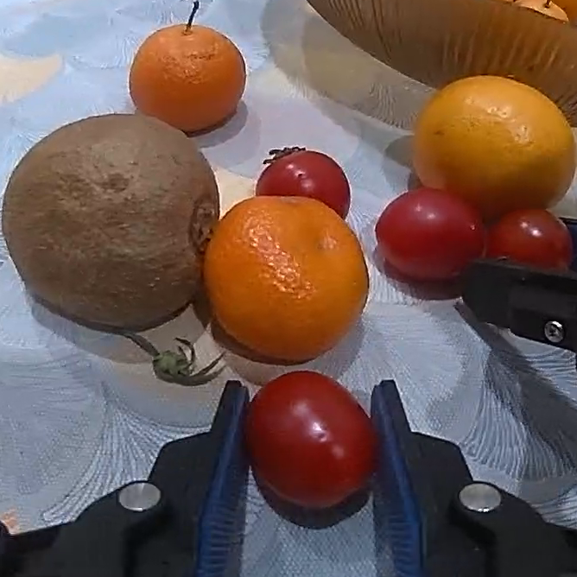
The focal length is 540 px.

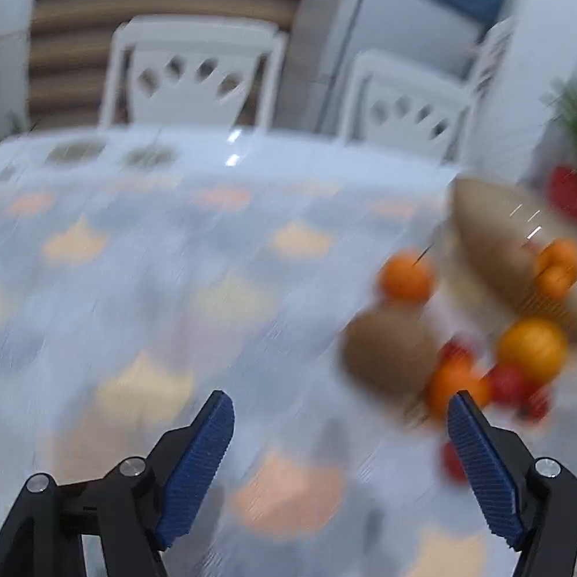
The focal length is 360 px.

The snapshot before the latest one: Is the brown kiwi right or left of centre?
Left.

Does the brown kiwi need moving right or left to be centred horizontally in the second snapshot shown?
Left.

